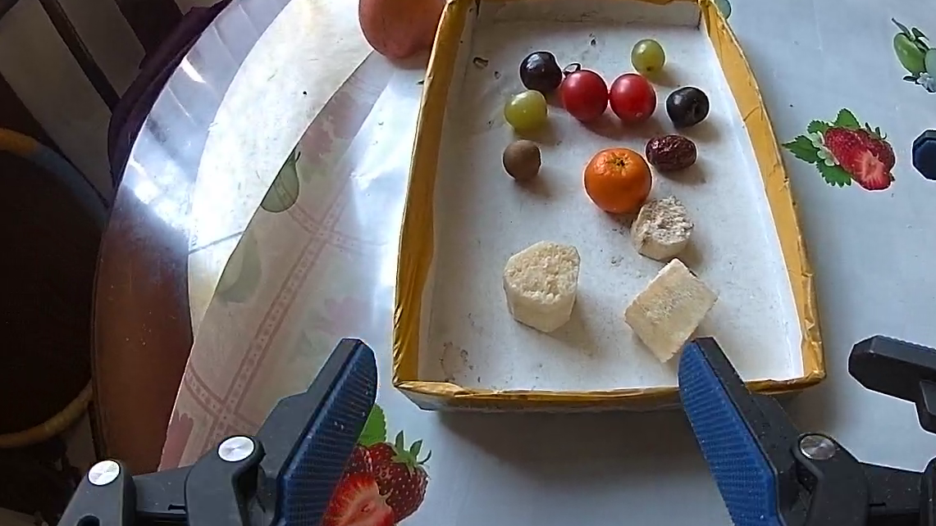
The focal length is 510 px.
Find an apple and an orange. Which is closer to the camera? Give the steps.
Apple: pixel (400, 9), depth ~ 32.6 cm
Orange: pixel (618, 181), depth ~ 25.2 cm
Depths: 25.2 < 32.6
Answer: orange
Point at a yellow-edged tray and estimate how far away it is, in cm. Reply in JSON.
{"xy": [765, 133], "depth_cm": 25.8}
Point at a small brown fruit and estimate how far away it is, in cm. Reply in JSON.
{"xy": [521, 160], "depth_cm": 27.7}
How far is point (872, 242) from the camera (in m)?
0.254
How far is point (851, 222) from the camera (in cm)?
26.3
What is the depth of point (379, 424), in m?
0.221
